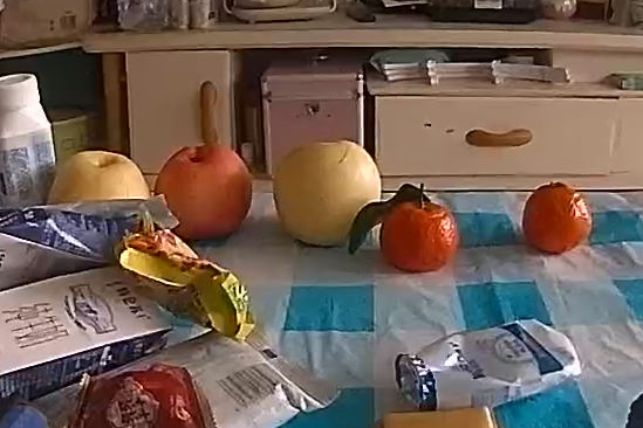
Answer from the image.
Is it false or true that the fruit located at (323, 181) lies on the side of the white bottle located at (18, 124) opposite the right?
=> false
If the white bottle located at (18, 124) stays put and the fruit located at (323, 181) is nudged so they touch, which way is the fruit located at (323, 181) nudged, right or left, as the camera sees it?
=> left
